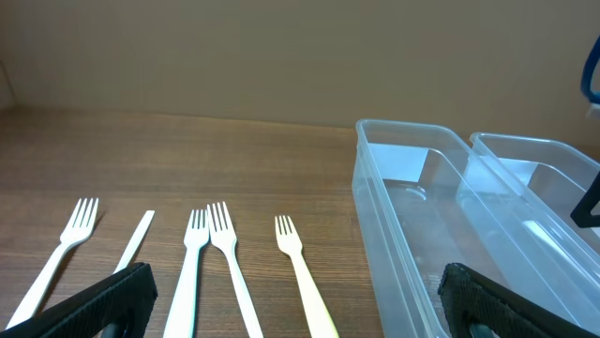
The fingertips would come level with the white plastic fork located at (76, 235) after a forward move of 18.7 centimetres.
To reach the white plastic fork located at (76, 235), the hand has to go left.
Compared with the fingertips, the container located at (444, 215) sits off to the side by 19.3 centimetres right.
The camera sees the container located at (444, 215) at a depth of 40.4 centimetres.
